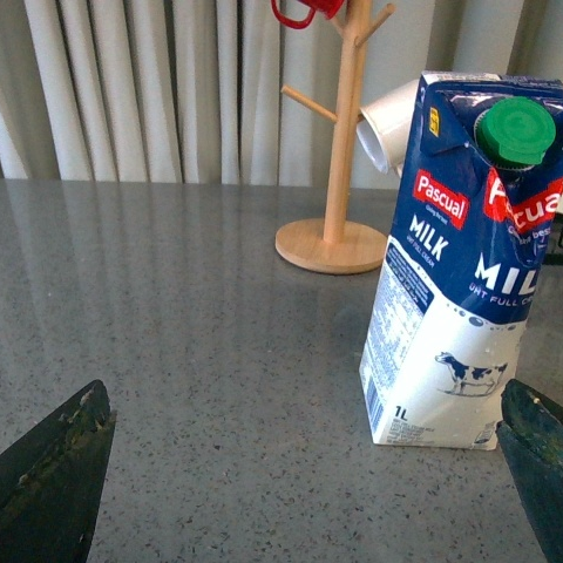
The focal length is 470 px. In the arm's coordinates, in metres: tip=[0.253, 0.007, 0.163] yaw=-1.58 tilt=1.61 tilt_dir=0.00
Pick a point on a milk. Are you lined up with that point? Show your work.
Milk: pixel (468, 257)
Going straight down, the gripper lands: below the picture
Error right in the picture ≈ 0.087 m
Error up in the picture ≈ 0.112 m
Picture right, in the arm's axes = (cos(yaw), sin(yaw)) = (cos(-1.58), sin(-1.58)) = (-0.009, -1.000)
Picture up, in the arm's axes = (-sin(yaw), cos(yaw)) = (1.000, -0.009)
Move = error right * picture right + error up * picture up = 0.087 * (-0.009, -1.000) + 0.112 * (1.000, -0.009) = (0.111, -0.088) m
Goal = tip + move = (0.253, 0.007) + (0.111, -0.088) = (0.364, -0.081) m
Distance to move = sqrt(0.111^2 + (-0.088)^2) = 0.142 m
Lined up (within 0.02 m)? 0.142 >= 0.02, so no
